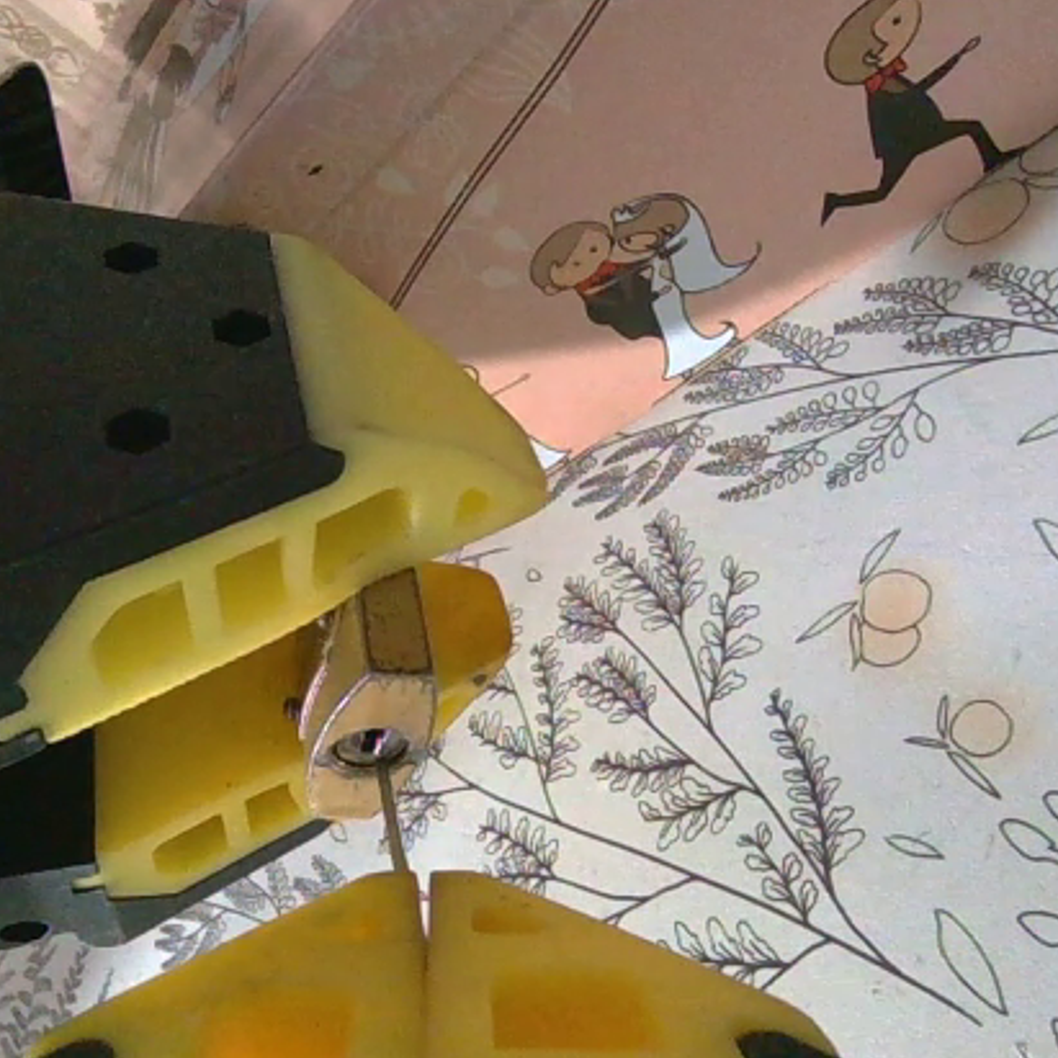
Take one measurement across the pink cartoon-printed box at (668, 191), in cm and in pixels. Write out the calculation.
Actual span ≈ 16.5 cm
Endpoints: (93, 191), (1041, 191)
Span in pixels = 1041 − 93 = 948 px
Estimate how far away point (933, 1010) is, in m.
0.11
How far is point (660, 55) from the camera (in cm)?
13.4
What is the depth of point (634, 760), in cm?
15.2
